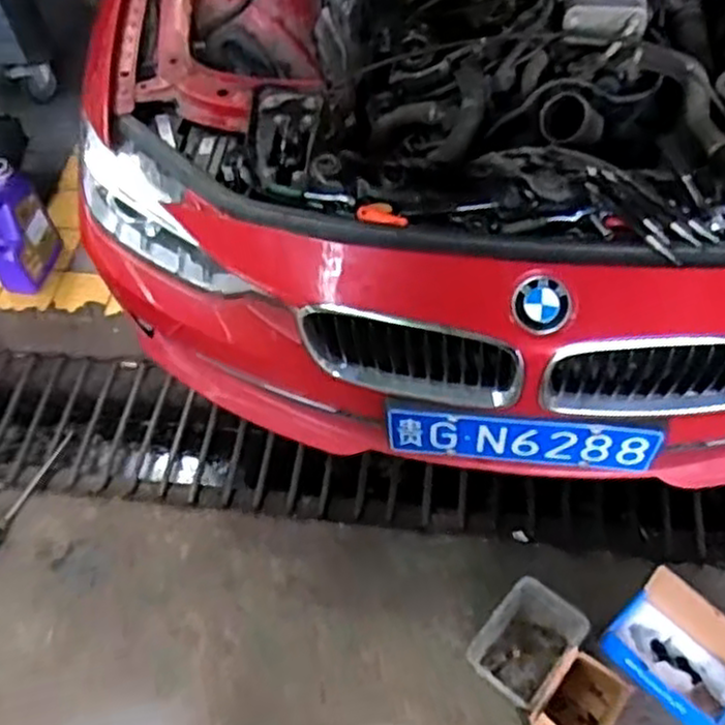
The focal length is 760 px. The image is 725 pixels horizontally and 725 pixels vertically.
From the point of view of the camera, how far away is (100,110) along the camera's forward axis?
4.251 ft

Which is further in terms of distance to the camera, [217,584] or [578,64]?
[217,584]

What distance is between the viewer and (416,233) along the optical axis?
3.626 feet

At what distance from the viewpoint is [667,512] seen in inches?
62.39

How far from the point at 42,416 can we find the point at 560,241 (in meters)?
1.41

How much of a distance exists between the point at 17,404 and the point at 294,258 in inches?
41.07

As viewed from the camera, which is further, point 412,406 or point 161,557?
point 161,557

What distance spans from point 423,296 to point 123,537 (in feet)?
3.02

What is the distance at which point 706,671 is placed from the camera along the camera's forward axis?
1341 millimetres

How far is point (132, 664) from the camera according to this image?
148.3cm

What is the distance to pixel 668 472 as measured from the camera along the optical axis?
136.7cm

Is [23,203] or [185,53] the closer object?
[185,53]

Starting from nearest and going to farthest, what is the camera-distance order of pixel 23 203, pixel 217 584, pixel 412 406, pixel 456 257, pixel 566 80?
pixel 456 257
pixel 412 406
pixel 566 80
pixel 217 584
pixel 23 203

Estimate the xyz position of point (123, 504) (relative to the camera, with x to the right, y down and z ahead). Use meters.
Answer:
(-0.521, 0.309, 1.668)

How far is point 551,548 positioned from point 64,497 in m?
1.06

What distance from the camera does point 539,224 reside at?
1083mm

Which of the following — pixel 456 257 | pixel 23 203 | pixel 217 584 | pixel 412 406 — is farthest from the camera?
pixel 23 203

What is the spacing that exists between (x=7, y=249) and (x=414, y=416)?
45.88 inches

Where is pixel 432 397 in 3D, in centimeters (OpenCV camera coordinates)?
(11.0, 5.5, 119.6)

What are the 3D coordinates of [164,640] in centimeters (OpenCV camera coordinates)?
(-38.8, 54.6, 150.1)

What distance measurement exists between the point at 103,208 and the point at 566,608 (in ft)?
3.59

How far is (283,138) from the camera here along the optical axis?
1.24m

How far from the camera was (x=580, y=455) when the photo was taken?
1248 mm
